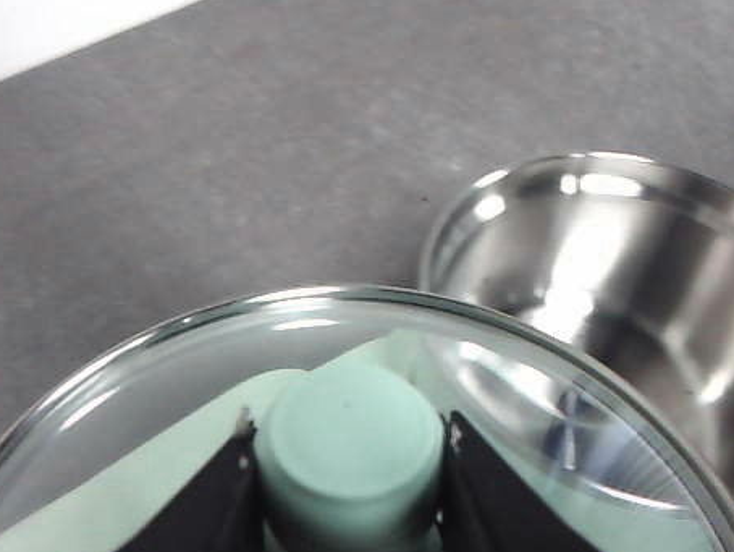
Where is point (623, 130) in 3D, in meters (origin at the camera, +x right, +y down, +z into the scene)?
(0.186, -0.106, 0.538)

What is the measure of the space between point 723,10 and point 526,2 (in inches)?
6.53

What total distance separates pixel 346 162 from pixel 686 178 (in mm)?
256

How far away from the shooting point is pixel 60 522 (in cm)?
15.2

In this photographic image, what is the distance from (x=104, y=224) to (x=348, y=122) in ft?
0.613

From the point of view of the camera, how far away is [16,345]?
42.0cm

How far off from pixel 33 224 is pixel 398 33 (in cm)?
32.0

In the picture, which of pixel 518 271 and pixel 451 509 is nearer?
pixel 451 509

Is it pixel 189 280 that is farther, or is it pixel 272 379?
pixel 189 280

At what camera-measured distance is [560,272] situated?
13.06 inches

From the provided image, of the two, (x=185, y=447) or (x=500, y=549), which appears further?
(x=185, y=447)

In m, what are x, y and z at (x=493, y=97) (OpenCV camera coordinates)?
(0.096, -0.135, 0.557)

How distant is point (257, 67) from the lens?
0.573 metres

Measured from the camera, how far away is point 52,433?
159 millimetres

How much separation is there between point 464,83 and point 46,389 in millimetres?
367

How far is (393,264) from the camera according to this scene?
46.0 centimetres

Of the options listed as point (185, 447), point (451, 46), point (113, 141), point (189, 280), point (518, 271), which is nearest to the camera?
point (185, 447)

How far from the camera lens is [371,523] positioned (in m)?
0.103

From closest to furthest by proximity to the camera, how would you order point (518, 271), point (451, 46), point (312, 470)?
1. point (312, 470)
2. point (518, 271)
3. point (451, 46)

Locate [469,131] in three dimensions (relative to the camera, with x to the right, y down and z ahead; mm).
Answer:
(75, -105, 534)

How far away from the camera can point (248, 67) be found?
57.3 cm

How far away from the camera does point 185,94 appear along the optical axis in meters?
0.552
